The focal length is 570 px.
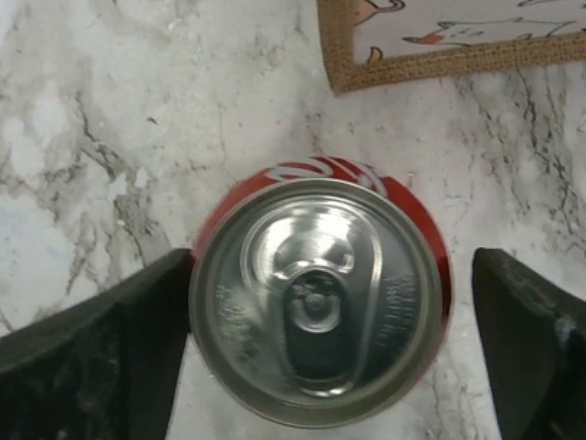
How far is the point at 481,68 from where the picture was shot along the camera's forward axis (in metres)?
0.22

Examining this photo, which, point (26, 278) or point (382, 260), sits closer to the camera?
point (382, 260)

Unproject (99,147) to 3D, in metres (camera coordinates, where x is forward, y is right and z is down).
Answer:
(0.248, -0.081, -0.031)

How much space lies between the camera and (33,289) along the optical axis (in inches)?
9.91

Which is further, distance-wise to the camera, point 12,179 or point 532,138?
point 12,179

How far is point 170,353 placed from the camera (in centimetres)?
13.2

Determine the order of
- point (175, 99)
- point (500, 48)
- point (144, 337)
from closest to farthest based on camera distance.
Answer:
point (144, 337)
point (500, 48)
point (175, 99)

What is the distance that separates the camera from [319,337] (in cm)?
12.2

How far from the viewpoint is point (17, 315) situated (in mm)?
252

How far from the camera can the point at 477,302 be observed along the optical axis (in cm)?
14.1

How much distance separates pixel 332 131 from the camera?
23.7 cm

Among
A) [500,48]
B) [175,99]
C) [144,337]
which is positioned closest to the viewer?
[144,337]

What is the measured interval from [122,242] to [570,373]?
20.1 centimetres

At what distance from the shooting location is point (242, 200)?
0.13 m

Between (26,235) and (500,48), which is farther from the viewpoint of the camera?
(26,235)

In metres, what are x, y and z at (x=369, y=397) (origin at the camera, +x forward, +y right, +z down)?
(0.122, 0.017, 0.038)

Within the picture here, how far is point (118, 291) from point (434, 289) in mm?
65

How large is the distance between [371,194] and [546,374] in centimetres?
5.1

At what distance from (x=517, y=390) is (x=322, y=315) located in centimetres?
4.2

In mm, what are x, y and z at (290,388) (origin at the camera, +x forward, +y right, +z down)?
(123, 0, 36)

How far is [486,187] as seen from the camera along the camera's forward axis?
23.0 centimetres

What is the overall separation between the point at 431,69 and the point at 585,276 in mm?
108

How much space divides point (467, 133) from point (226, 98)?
103 mm
